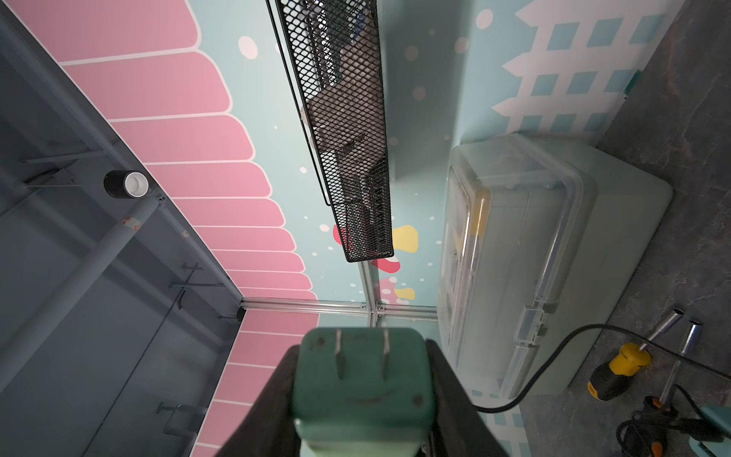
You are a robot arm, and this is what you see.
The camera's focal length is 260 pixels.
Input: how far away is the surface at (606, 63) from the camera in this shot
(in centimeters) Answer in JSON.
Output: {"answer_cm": 36.7}
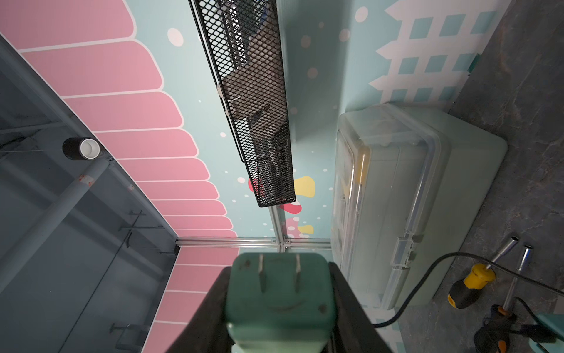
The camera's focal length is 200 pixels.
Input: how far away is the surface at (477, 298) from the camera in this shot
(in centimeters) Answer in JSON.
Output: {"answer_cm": 34.3}
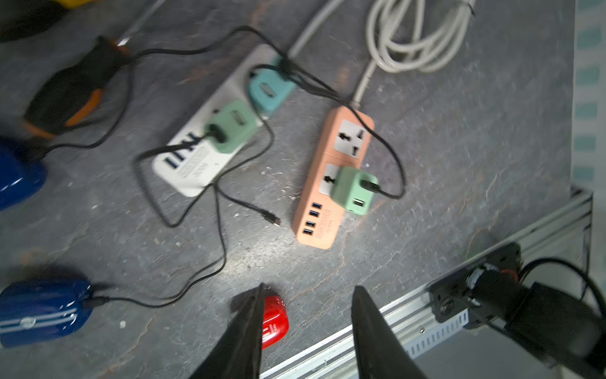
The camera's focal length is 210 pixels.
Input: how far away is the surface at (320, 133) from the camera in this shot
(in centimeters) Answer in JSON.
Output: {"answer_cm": 26.4}
